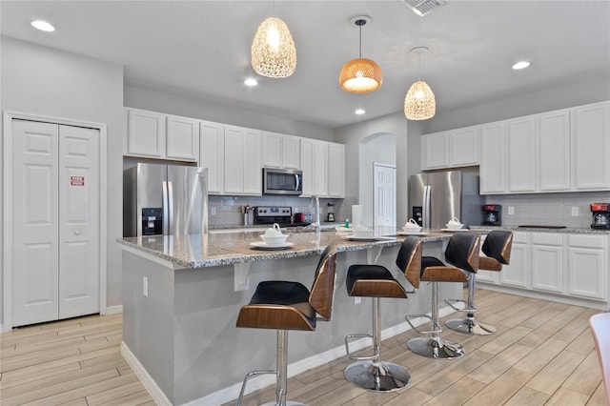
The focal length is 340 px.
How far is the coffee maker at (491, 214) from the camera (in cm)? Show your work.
Edges: (491, 203), (491, 226)
True span ≈ 33.5 cm
Span in pixels = 226 - 203 = 23 px
Distance from the camera = focal length * true span / span in pixels = 340 * 33.5 / 23 = 495.2 cm
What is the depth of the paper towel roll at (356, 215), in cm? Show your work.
Edges: (356, 204), (356, 226)
True span ≈ 18.7 cm
Span in pixels = 226 - 204 = 22 px
Distance from the camera = focal length * true span / span in pixels = 340 * 18.7 / 22 = 289.0 cm
